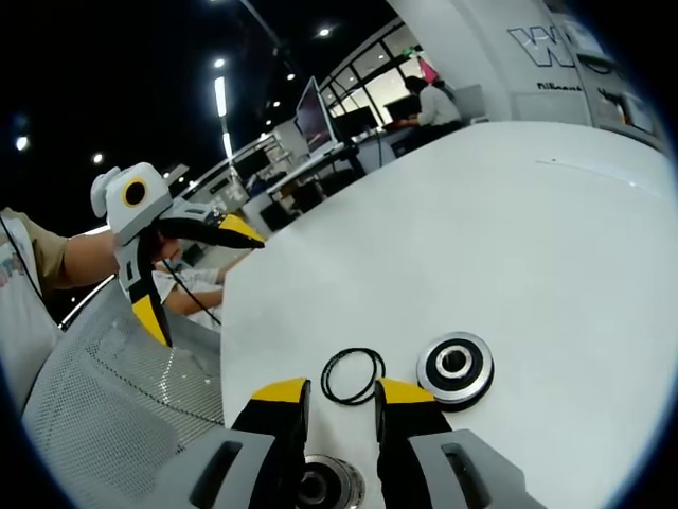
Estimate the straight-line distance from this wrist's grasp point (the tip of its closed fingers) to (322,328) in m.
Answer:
0.076

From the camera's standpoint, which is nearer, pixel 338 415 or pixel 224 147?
pixel 338 415

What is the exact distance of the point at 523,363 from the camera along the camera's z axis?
0.089m

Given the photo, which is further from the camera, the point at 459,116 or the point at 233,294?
the point at 459,116

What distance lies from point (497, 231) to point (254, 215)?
10.947 feet

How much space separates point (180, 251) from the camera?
0.761 ft

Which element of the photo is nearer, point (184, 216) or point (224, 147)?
point (184, 216)

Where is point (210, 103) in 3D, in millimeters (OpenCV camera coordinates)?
(-1898, -2402, 2157)

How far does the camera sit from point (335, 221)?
1.343 ft

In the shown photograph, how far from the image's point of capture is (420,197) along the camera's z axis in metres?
0.327

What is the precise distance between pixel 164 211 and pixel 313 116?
2.151 ft

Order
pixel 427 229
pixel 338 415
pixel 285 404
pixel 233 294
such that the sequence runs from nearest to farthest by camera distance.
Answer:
1. pixel 285 404
2. pixel 338 415
3. pixel 427 229
4. pixel 233 294

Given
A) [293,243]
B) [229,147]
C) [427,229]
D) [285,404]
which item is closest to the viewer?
[285,404]

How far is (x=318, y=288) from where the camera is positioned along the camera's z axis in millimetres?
253

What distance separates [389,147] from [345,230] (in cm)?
184.5

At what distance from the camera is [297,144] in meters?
4.033

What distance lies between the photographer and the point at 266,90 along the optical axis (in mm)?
2734

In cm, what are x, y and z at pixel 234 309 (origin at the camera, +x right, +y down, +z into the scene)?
(-16.6, 6.1, 31.8)

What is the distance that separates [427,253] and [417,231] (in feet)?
0.162

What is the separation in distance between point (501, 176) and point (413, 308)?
0.278m

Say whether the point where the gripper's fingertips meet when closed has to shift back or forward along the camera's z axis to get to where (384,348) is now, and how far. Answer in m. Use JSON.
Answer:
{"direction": "forward", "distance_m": 0.026}

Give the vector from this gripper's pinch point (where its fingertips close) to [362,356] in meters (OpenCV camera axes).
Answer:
(0.011, 0.001, 0.028)

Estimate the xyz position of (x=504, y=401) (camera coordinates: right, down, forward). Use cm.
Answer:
(8.7, 7.0, 8.0)

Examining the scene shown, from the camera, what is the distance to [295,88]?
121.64 inches

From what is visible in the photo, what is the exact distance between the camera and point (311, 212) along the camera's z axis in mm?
544

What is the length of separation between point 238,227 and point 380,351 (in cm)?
15.7

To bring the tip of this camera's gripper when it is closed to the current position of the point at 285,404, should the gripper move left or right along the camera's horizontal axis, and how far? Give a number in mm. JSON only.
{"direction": "left", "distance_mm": 28}
